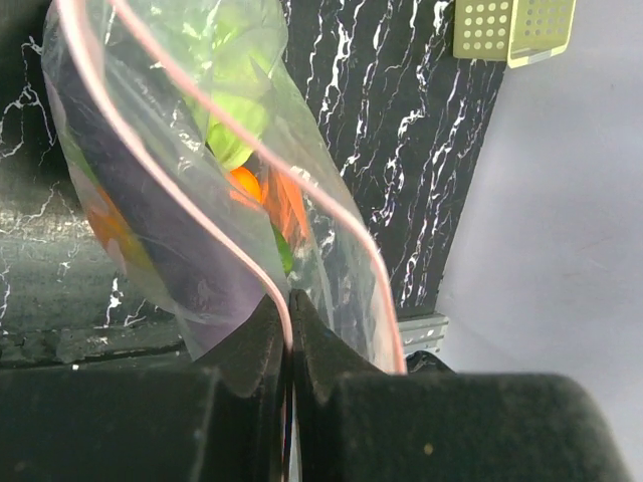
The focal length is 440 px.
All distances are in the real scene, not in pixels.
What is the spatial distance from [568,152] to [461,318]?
34.2 centimetres

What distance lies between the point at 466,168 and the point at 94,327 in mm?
623

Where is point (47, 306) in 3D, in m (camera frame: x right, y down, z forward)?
(-0.211, 0.051, 0.320)

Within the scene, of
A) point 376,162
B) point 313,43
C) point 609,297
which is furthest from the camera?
point 609,297

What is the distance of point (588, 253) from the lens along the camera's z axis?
0.71 metres

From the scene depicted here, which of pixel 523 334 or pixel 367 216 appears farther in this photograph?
pixel 523 334

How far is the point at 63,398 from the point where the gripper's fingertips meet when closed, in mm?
118

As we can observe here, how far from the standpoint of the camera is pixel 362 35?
0.48 m

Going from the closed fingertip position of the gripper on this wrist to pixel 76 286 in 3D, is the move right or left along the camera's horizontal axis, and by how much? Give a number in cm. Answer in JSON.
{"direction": "left", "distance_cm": 18.3}

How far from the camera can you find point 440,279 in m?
0.81

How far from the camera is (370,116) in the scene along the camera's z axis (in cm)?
53.3

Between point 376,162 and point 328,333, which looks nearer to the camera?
point 328,333

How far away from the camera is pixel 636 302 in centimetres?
66.8

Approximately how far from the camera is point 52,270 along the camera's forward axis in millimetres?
315

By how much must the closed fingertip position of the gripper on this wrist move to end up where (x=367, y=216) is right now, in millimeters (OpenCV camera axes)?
(72, -52, 437)

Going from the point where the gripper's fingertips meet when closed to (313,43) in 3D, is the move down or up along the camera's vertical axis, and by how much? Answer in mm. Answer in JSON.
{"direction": "up", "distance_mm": 217}

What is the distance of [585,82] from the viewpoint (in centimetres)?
72.3

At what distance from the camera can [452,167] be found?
714 mm

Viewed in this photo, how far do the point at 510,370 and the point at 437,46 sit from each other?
551 mm

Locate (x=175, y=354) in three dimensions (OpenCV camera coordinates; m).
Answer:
(-0.146, 0.114, 0.422)

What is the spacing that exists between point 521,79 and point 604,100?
0.14 m

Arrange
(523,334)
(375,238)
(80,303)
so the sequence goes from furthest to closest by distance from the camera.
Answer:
(523,334) → (375,238) → (80,303)

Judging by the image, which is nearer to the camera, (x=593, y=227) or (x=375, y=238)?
(x=375, y=238)

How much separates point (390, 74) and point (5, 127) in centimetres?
41.5

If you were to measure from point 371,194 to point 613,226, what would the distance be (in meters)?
0.40

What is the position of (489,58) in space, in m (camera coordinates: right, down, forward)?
(0.217, -0.236, 0.575)

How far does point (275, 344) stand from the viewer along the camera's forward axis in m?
0.09
